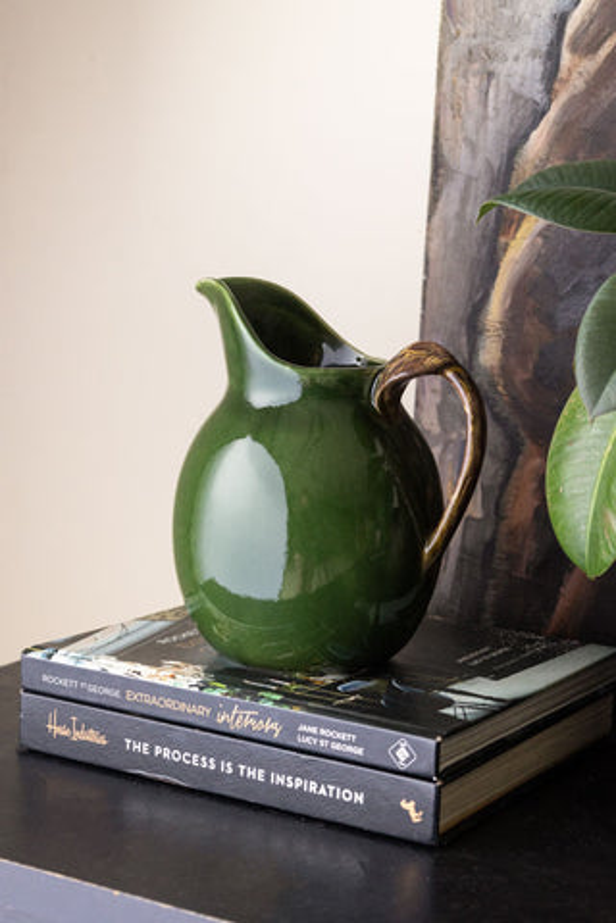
* **point-to-point distance the green glazed jug located at (312, 491)–the point at (584, 79):** 0.361 metres
* **the book spine located at (233, 766) ↔ the jug spout located at (274, 339) distance:** 0.268 metres
* **camera-to-jug spout located at (274, 339) distance:** 1.222 metres
* **the book spine located at (233, 766) depth:** 1.112 metres
* **depth reading for the green glazed jug located at (312, 491):** 1.126 metres
* **farther from lens, the point at (584, 79) or the point at (258, 731):** the point at (584, 79)
* **the jug handle located at (474, 425) camera depth:** 1.150 metres
